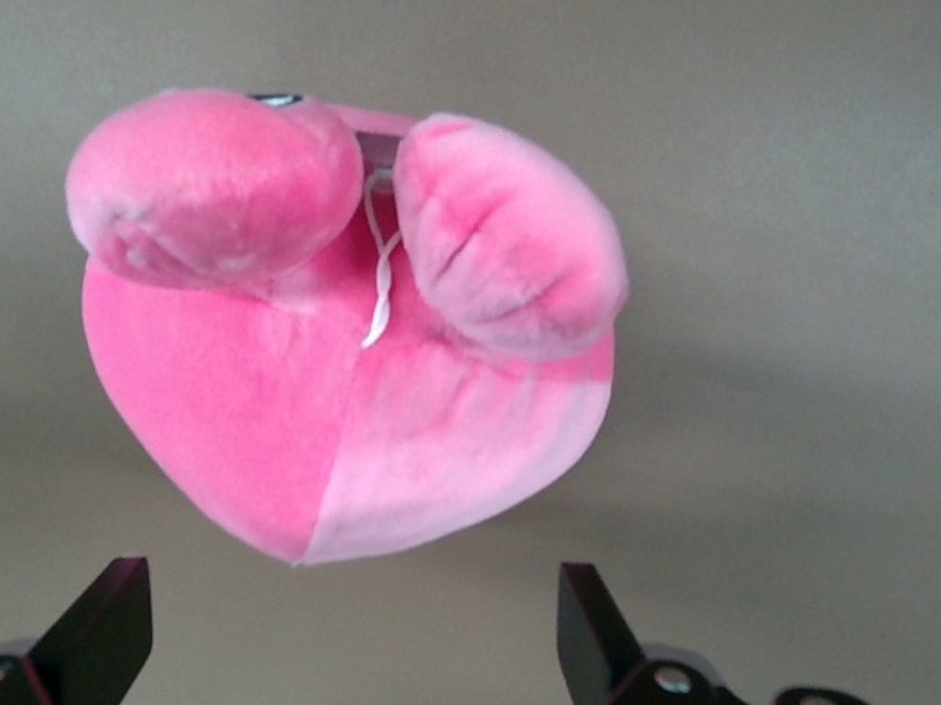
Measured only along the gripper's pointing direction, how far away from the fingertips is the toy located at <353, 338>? 0.007 meters.
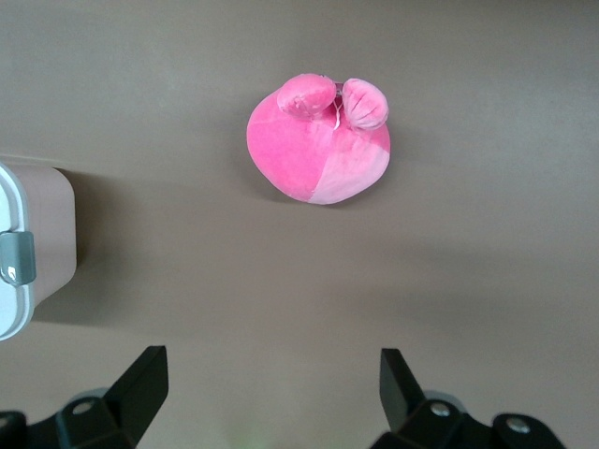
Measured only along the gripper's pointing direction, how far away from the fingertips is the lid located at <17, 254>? 0.262 meters.
